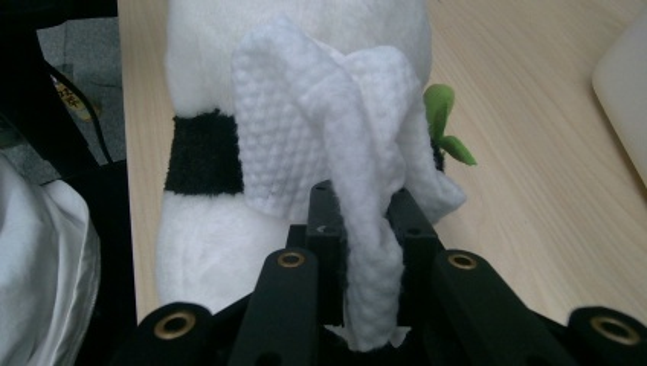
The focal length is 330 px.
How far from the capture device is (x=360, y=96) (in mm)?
91

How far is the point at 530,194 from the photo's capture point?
25.4cm

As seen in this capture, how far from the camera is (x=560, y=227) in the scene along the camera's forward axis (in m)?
0.241

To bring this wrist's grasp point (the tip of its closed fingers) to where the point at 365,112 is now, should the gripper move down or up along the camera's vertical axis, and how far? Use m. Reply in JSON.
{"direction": "up", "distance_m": 0.026}

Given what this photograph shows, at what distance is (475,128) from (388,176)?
22.6 centimetres

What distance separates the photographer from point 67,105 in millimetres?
1056

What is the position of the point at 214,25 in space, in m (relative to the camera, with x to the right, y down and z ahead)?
(-0.045, -0.066, 0.137)

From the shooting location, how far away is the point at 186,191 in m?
0.146

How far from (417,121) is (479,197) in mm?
178

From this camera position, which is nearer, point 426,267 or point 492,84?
point 426,267

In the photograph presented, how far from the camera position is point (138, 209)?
0.836ft

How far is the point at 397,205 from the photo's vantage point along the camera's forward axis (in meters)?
0.090

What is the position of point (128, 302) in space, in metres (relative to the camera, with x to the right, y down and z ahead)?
(-0.190, 0.117, 0.322)

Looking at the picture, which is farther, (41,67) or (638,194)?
(41,67)

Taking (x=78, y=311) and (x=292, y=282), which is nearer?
(x=292, y=282)

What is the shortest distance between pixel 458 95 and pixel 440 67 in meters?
0.037

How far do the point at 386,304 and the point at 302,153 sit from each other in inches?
1.90

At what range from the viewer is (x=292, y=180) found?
0.108 m

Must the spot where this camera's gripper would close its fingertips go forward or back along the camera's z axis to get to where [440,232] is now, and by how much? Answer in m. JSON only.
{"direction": "forward", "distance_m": 0.129}

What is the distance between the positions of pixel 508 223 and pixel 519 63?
0.175 meters

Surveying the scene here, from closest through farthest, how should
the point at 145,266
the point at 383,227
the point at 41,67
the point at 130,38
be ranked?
the point at 383,227, the point at 145,266, the point at 130,38, the point at 41,67

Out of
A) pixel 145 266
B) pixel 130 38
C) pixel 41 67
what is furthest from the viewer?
pixel 41 67

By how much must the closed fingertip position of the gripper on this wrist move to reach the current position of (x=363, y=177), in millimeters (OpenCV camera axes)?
(1, -8, -28)

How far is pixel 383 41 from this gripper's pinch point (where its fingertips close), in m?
0.062

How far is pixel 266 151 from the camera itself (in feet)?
0.349

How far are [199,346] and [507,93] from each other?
1.091 ft

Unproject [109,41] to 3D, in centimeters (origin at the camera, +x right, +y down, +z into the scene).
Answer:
(-87.0, -57.3, 133.7)
